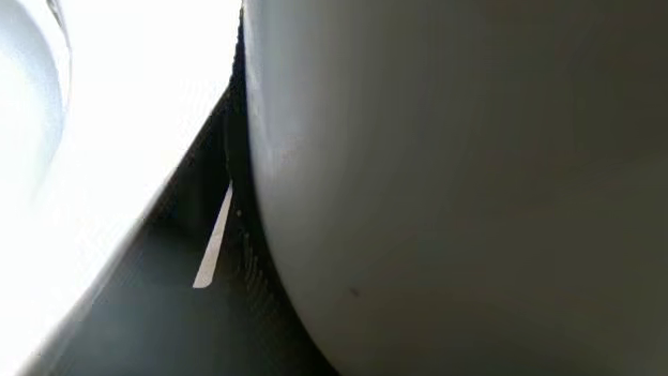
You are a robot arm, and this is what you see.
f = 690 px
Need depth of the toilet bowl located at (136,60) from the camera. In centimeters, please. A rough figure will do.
About 39 centimeters from the camera.
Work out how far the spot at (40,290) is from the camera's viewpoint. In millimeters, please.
376 millimeters, roughly.
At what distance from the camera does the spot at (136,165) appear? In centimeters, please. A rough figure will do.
Maybe 39 centimeters.
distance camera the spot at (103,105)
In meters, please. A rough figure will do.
It's roughly 0.39 meters from the lens.
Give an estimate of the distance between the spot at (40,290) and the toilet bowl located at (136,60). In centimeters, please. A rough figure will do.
roughly 13 centimeters
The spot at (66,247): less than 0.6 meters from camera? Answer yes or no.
Yes.
